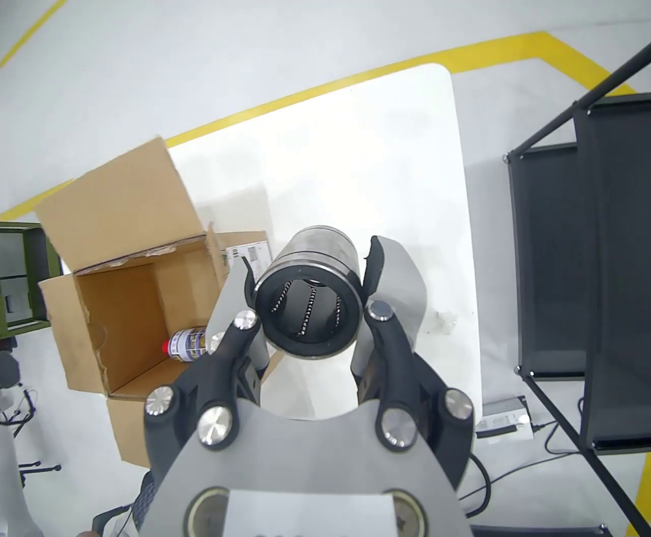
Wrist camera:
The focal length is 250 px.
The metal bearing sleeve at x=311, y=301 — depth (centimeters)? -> 12.5 cm.
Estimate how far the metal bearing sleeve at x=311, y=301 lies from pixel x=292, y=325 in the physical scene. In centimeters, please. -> 1.6 cm.
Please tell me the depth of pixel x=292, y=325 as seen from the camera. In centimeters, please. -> 11.6 cm.
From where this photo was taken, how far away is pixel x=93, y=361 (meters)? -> 0.407 m.
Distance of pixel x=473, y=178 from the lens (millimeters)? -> 919 mm.
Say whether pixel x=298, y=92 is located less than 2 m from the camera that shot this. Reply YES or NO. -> YES.
